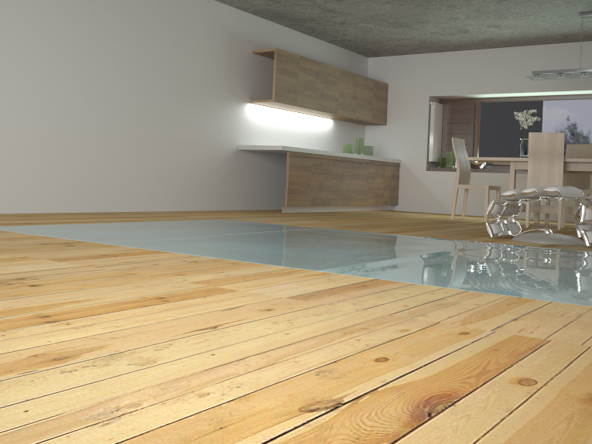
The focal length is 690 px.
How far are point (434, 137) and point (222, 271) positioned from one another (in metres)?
8.22

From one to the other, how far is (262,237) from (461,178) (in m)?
4.62

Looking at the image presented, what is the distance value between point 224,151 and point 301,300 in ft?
20.1

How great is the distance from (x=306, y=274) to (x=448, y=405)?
1.64 metres

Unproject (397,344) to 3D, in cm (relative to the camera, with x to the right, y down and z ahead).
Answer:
(24, 29, 165)

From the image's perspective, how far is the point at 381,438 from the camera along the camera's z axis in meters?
1.04

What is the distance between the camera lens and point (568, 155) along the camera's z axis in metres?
8.80

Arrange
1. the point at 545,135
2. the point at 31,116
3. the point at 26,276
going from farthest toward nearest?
the point at 545,135, the point at 31,116, the point at 26,276

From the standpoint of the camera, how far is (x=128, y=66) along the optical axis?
682cm

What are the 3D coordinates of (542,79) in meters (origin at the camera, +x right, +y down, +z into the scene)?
(2.93, -1.70, 8.13)

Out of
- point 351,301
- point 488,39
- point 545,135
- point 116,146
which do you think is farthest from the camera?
point 488,39

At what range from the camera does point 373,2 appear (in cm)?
764

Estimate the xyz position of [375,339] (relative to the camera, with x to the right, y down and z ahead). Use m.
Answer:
(0.19, 0.28, 1.70)

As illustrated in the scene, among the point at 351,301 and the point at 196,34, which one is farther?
the point at 196,34

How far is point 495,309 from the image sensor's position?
221 cm

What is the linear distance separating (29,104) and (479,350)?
5265 millimetres

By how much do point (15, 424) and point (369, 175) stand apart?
9.08 metres

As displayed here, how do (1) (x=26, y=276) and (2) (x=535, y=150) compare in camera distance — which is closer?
(1) (x=26, y=276)

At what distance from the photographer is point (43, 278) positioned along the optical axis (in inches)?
94.1

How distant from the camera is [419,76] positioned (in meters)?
10.5

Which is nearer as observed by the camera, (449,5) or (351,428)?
(351,428)

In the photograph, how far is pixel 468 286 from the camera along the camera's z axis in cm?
268

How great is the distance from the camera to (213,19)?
7826 mm
